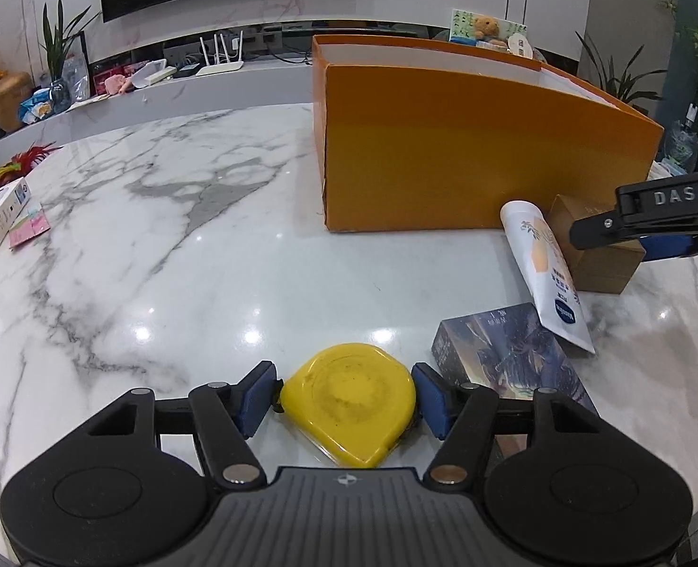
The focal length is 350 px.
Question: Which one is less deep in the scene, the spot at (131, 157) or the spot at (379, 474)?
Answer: The spot at (379, 474)

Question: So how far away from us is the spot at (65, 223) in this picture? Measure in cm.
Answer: Approximately 22.6 centimeters

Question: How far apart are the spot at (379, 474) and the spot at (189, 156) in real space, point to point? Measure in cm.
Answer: Approximately 32.6 centimeters

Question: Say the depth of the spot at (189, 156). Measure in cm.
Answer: Approximately 29.8 centimeters

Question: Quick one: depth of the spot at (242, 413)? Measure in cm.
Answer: Approximately 9.6 centimeters

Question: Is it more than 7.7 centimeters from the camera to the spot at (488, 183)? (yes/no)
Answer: Yes

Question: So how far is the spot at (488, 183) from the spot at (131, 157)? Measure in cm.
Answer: Approximately 34.5 centimeters

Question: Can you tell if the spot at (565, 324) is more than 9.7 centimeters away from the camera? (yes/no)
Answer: Yes

